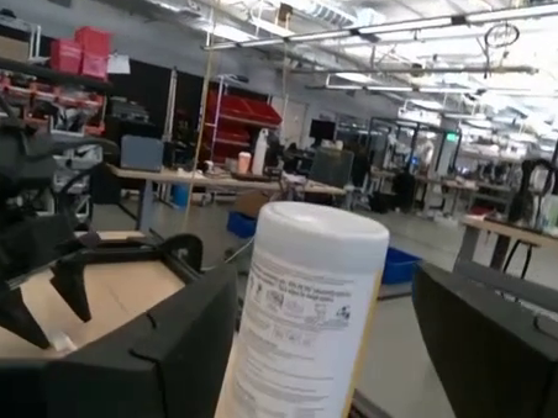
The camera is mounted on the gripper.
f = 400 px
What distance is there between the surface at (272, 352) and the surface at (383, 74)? About 558 centimeters, straight-line.
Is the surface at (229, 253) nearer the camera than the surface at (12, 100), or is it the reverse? Looks like the surface at (12, 100).
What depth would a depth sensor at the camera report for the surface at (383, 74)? Somewhere near 534 centimeters.
